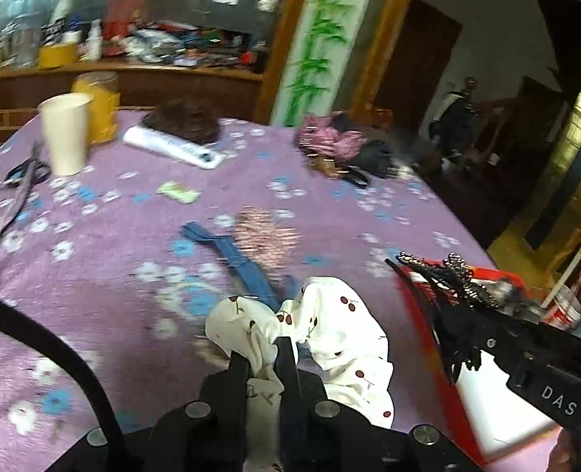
1. For the point at x=256, y=205 and the point at x=376, y=380, whose distance to the camera is larger?
point at x=256, y=205
2. What depth does the camera see the point at x=212, y=198 at (cm)? Number only.
40.7
3. depth of the point at x=467, y=335
Answer in cm. Number only.
16.2
4. Nearer to camera: the point at x=366, y=255, or the point at x=353, y=19?
point at x=366, y=255
5. Is the point at x=520, y=178 more distant from the camera than 100 cm? (Y/N)
Y
